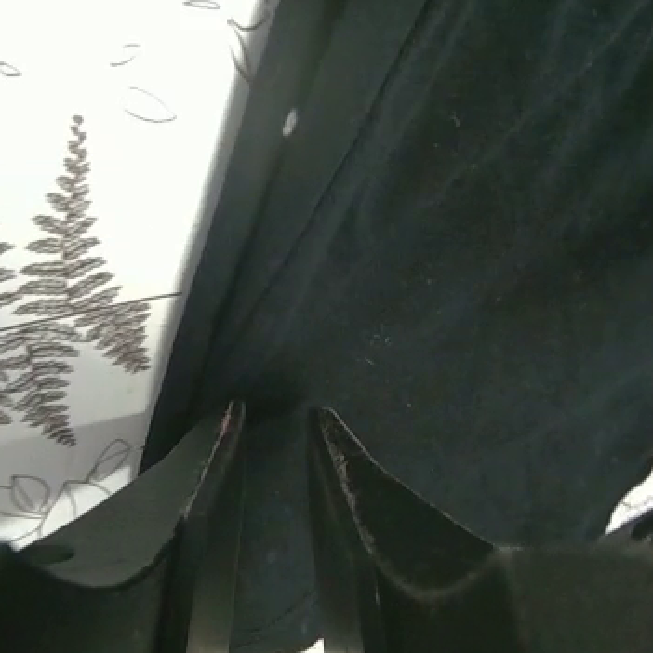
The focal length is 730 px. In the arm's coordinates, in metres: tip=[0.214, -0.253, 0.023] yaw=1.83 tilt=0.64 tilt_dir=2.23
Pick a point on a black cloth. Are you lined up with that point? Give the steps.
Black cloth: pixel (564, 90)
Going straight down, the gripper lands at: (266, 416)
Error right in the image: about 0.068 m
Error up in the image: about 0.055 m
Image right, in the arm's axes = (cos(yaw), sin(yaw)) = (cos(1.83), sin(1.83)) = (-0.256, 0.967)
Image up, in the arm's axes = (-sin(yaw), cos(yaw)) = (-0.967, -0.256)
Move = error right * image right + error up * image up = 0.068 * (-0.256, 0.967) + 0.055 * (-0.967, -0.256) = (-0.071, 0.052) m
Goal = tip + move = (0.214, -0.253) + (-0.071, 0.052) = (0.143, -0.201) m
Length of the move = sqrt((-0.071)^2 + 0.052^2) = 0.088 m
Lined up (within 0.02 m)? 0.088 >= 0.02, so no
